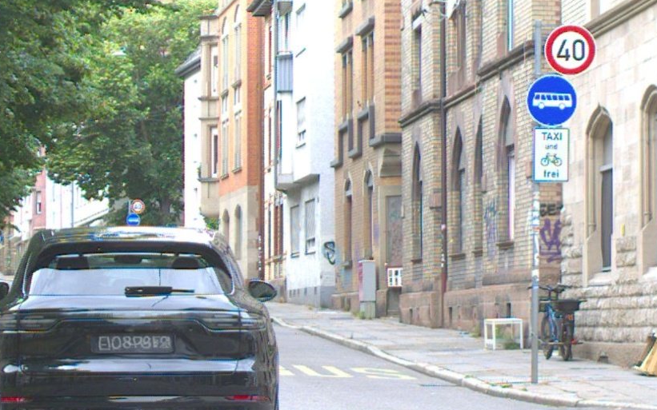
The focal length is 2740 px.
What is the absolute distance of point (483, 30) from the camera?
184 ft

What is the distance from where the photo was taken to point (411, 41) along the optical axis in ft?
213

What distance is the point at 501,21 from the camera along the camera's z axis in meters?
53.1

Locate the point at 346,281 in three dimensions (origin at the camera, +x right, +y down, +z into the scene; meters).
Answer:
(0.53, 2.18, 78.14)

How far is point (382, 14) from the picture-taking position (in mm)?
70078

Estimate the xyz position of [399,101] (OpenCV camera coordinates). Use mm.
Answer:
(1711, -2485, 66153)

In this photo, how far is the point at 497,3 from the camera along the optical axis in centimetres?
5315

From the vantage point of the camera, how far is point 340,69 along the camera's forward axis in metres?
78.4

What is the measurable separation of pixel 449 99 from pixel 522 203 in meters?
9.92

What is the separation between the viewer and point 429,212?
6118cm

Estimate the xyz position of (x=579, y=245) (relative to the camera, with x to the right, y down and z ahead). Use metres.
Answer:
(4.10, 0.66, 44.87)

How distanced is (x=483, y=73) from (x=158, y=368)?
38547mm

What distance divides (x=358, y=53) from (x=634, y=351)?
136ft

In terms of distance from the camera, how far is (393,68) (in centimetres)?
6803

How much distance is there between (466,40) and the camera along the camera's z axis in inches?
2235
